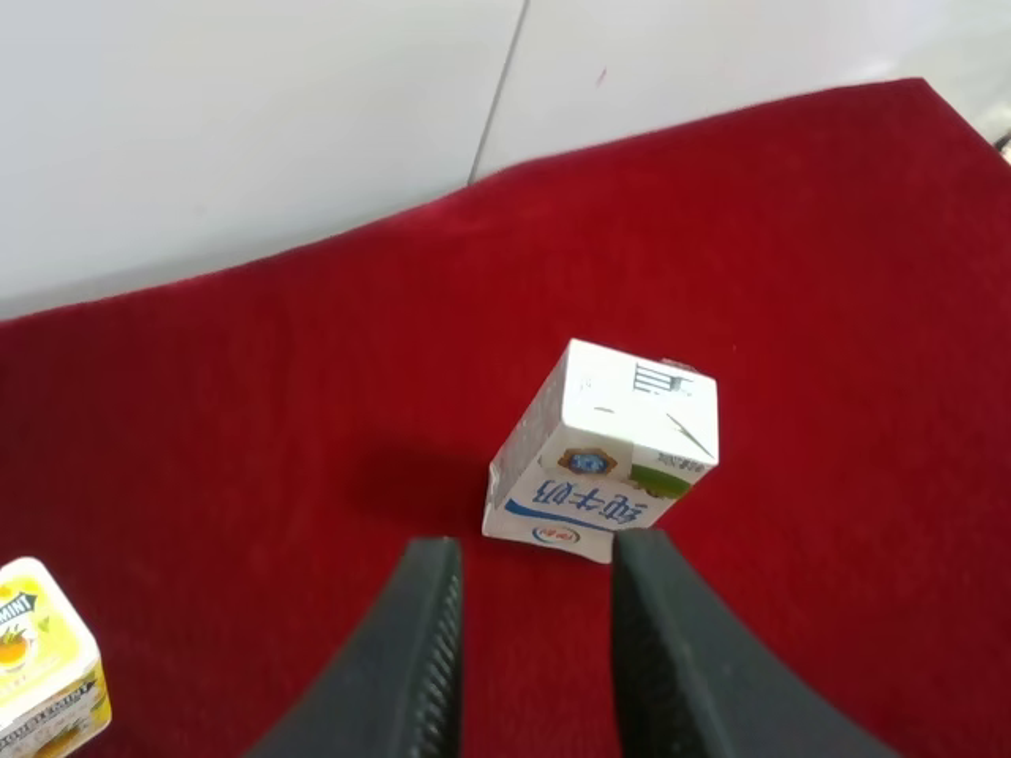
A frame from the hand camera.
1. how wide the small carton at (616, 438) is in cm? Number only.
8.3
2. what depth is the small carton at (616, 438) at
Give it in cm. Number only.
35.9
